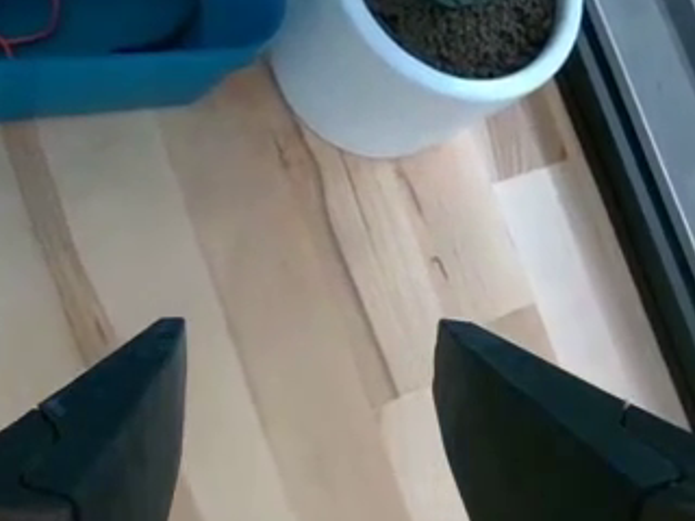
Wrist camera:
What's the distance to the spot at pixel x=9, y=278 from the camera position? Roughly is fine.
238 millimetres
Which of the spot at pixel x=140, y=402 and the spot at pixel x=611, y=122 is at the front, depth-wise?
the spot at pixel x=140, y=402
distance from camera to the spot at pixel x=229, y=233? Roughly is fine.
271 millimetres
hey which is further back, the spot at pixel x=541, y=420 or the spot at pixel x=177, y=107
the spot at pixel x=177, y=107
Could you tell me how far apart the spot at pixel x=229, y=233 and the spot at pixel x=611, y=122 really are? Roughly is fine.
177 millimetres
